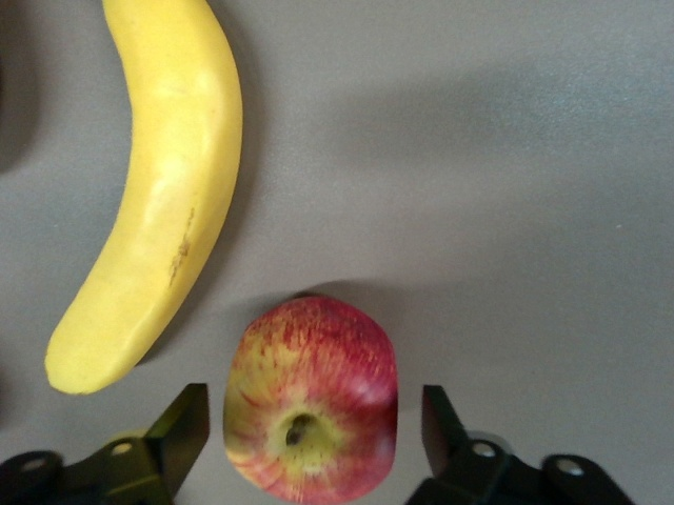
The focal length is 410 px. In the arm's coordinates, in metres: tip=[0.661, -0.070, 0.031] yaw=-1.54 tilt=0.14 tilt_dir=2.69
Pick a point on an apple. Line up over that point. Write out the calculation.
Apple: pixel (312, 405)
Going straight down, the gripper lands at: (314, 411)
Offset right in the picture ≈ 0.004 m
Offset up in the picture ≈ 0.021 m
Picture right, in the arm's axes = (cos(yaw), sin(yaw)) = (cos(-1.54), sin(-1.54)) = (0.031, -1.000)
Picture up, in the arm's axes = (-sin(yaw), cos(yaw)) = (1.000, 0.031)
Move = offset right * picture right + offset up * picture up = 0.004 * (0.031, -1.000) + 0.021 * (1.000, 0.031) = (0.021, -0.003) m
Goal = tip + move = (0.661, -0.070) + (0.021, -0.003) = (0.682, -0.073) m
Length of the move = sqrt(0.021^2 + (-0.003)^2) = 0.021 m
Lined up before the move (within 0.02 m)? 0.021 >= 0.02, so no
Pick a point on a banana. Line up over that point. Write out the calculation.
Banana: pixel (153, 200)
Going straight down, the gripper lands at: (314, 411)
Offset right in the picture ≈ -0.053 m
Offset up in the picture ≈ 0.086 m
Picture right, in the arm's axes = (cos(yaw), sin(yaw)) = (cos(-1.54), sin(-1.54)) = (0.031, -1.000)
Picture up, in the arm's axes = (-sin(yaw), cos(yaw)) = (1.000, 0.031)
Move = offset right * picture right + offset up * picture up = -0.053 * (0.031, -1.000) + 0.086 * (1.000, 0.031) = (0.084, 0.056) m
Goal = tip + move = (0.661, -0.070) + (0.084, 0.056) = (0.745, -0.014) m
Length of the move = sqrt(0.084^2 + 0.056^2) = 0.101 m
Lined up before the move (within 0.02 m)? 0.101 >= 0.02, so no
